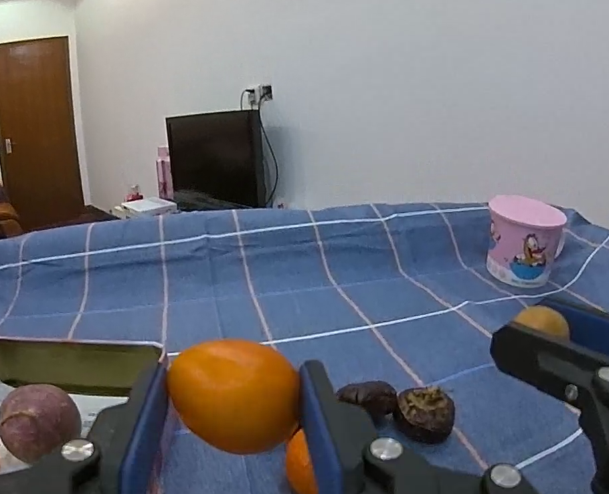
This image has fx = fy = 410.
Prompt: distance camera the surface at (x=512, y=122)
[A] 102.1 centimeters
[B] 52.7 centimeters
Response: A

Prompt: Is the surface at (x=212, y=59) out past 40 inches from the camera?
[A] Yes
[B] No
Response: A

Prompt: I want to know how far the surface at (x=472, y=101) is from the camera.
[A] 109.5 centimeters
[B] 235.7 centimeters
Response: A

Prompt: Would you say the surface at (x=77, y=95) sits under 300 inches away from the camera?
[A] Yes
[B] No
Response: A

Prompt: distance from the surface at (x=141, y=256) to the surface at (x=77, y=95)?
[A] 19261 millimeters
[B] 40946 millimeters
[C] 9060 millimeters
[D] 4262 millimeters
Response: D

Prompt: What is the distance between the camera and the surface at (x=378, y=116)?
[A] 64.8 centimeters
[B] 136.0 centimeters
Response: B

